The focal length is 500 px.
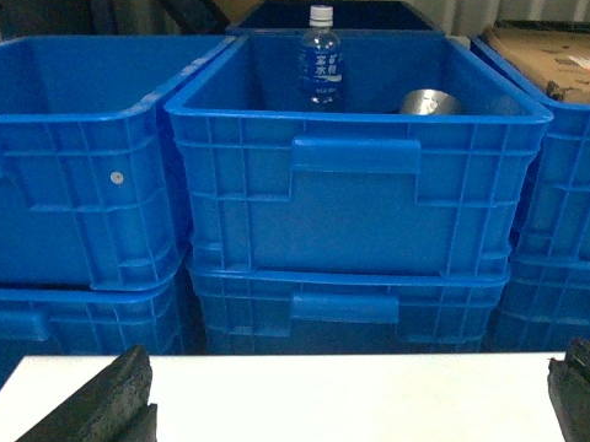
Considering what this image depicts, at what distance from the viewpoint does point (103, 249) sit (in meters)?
0.428

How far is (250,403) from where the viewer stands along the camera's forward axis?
1.313ft

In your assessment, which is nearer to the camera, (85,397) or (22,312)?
(85,397)

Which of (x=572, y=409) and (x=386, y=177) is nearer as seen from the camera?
(x=572, y=409)

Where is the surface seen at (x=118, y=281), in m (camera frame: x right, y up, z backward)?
(-0.155, -0.054, -0.443)

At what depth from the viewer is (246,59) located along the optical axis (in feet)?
2.357

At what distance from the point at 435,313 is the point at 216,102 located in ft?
1.036

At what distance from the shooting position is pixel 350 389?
0.409 meters

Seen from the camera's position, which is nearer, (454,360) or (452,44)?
(454,360)

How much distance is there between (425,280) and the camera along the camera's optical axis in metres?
0.456

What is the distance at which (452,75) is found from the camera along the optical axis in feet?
2.239

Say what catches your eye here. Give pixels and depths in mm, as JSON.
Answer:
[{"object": "white table", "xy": [353, 425], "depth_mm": 379}]

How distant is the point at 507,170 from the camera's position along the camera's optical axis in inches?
15.98

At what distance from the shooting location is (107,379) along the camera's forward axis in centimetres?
8.9

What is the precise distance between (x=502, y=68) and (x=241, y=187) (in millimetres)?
340

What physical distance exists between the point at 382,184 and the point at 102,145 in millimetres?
221

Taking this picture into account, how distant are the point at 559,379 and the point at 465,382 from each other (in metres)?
0.346

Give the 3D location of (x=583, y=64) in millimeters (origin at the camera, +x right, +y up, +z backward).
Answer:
(352, 192, -598)
